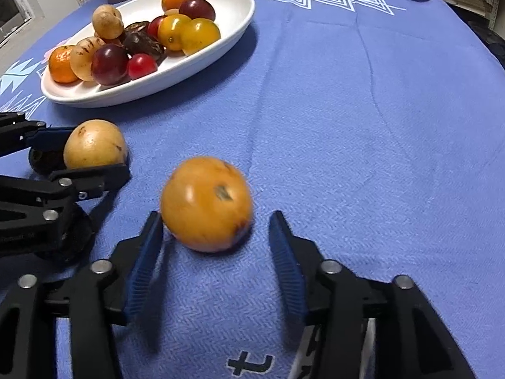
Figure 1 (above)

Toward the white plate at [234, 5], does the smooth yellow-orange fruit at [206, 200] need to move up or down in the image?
up
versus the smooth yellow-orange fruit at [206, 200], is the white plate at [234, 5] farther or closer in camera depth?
farther
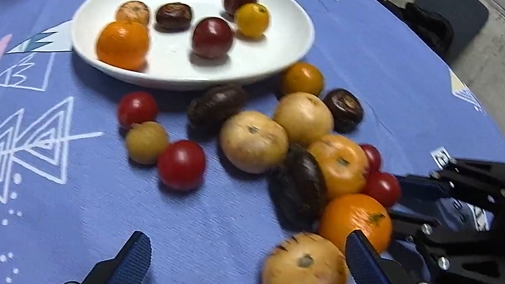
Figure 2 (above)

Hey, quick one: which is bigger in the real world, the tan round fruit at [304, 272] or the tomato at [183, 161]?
tan round fruit
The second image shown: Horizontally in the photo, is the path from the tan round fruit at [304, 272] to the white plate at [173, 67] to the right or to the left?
left
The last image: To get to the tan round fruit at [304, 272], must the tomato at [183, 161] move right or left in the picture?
right
